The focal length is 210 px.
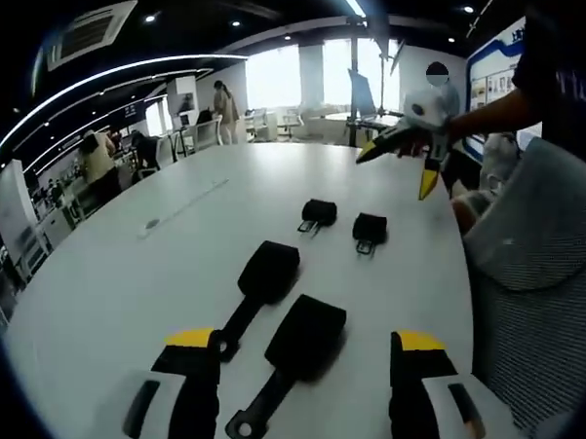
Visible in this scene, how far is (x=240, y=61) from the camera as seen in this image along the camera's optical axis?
12.503 feet

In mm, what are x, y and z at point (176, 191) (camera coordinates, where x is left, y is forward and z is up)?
(336, 528, 85)

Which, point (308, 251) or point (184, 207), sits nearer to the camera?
point (308, 251)

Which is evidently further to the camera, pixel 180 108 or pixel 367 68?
pixel 180 108

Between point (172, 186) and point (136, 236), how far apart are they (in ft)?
0.884

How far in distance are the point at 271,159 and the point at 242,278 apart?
1.762 ft

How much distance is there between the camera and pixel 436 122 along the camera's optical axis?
0.763 feet

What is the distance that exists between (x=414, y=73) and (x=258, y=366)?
430.9 centimetres

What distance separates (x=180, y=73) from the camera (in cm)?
360.5

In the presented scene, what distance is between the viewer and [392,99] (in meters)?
2.965

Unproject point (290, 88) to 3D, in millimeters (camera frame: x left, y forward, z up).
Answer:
(93, 3745, 2797)

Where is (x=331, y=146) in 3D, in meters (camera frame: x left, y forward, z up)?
(-0.148, 0.777, 0.292)

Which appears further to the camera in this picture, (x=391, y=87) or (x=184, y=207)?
(x=391, y=87)

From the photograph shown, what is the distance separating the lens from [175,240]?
1.067 ft

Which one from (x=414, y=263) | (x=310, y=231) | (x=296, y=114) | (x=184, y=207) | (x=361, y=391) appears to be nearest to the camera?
(x=361, y=391)

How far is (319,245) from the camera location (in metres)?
0.290

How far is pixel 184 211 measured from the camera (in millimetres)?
416

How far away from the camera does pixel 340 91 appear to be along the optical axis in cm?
331.7

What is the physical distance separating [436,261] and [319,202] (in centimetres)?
20.8

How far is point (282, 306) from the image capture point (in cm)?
21.1

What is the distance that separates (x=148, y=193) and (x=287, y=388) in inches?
26.72

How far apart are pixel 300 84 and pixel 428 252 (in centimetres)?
438.4

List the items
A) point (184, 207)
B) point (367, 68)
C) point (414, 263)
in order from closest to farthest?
point (414, 263), point (184, 207), point (367, 68)
